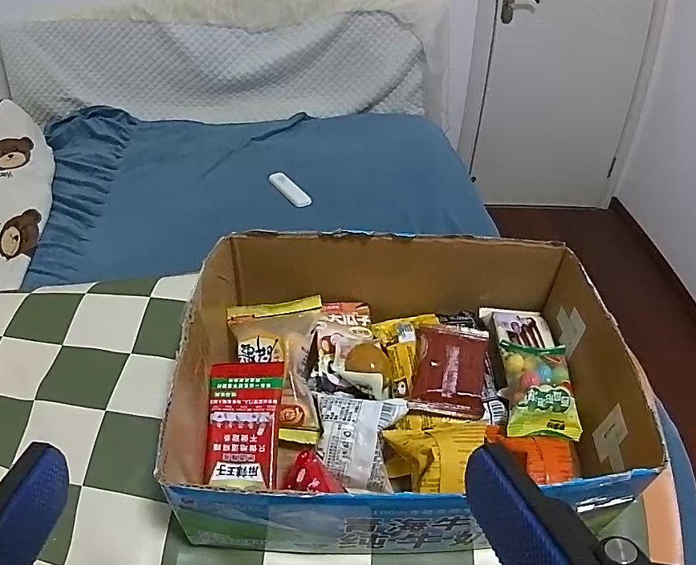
Out of the surface at [153, 177] and the surface at [503, 349], which is closer in?
=> The surface at [503, 349] is nearer the lens.
If I'm looking through this camera, how far away is the surface at [107, 347]?
=> That's 0.44 meters.
Give the 3D distance separating the surface at [193, 105] and the surface at [352, 75].
=> Around 0.55 meters, point to point.
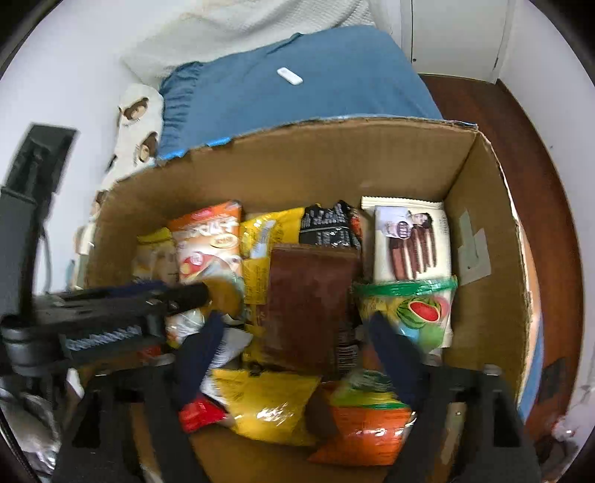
Out of the surface at [254, 313] and the surface at [299, 109], which is closer in?
=> The surface at [254, 313] is nearer the lens.
If I'm looking through this camera, how far away is the surface at [335, 97]?
=> That's 0.67 meters.
Give the 3D distance separating the surface at [305, 424] and the surface at [246, 141].
=> Around 0.20 meters, point to point.
